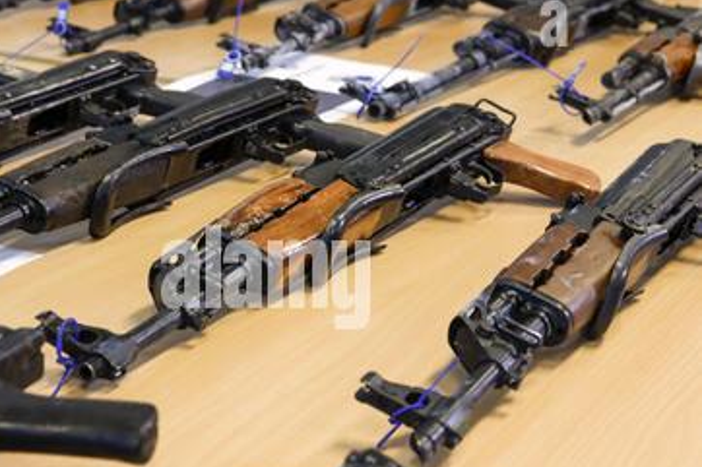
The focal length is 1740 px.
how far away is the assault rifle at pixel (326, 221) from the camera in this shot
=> The camera is 118.6 centimeters from the assault rifle at pixel (326, 221).
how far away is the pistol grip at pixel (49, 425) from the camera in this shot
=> The camera is 94.5 centimeters from the pistol grip at pixel (49, 425).
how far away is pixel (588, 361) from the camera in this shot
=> The camera is 112.2 centimeters from pixel (588, 361).
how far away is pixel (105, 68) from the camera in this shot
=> The camera is 141.9 centimeters from pixel (105, 68).
